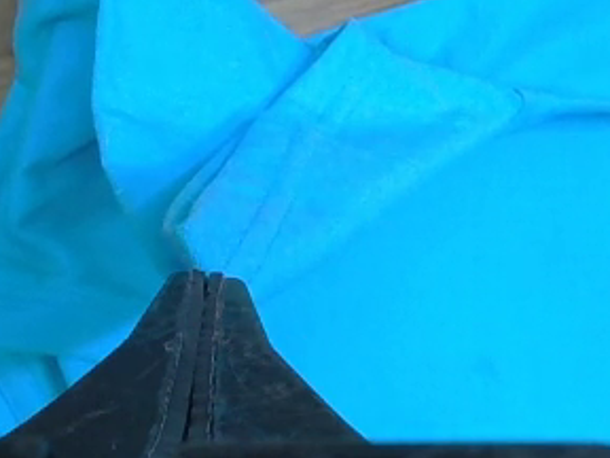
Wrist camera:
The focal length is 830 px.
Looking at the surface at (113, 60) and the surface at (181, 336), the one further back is the surface at (113, 60).
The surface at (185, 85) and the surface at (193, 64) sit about 7 millimetres from each other.
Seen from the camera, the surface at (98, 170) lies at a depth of 253 millimetres.
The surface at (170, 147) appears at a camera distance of 240 millimetres.
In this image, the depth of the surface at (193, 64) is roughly 242 millimetres.
